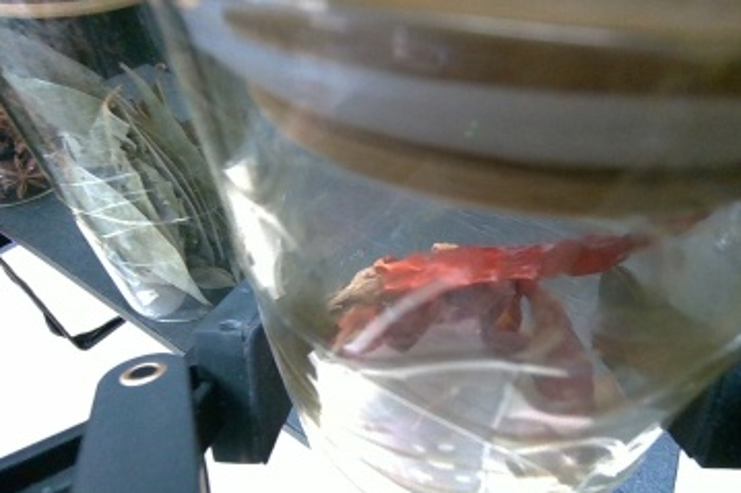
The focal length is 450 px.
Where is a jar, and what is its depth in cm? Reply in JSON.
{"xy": [79, 77], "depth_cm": 15.0}
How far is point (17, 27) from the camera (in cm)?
13.9
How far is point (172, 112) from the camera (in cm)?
17.2
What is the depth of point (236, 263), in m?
0.23
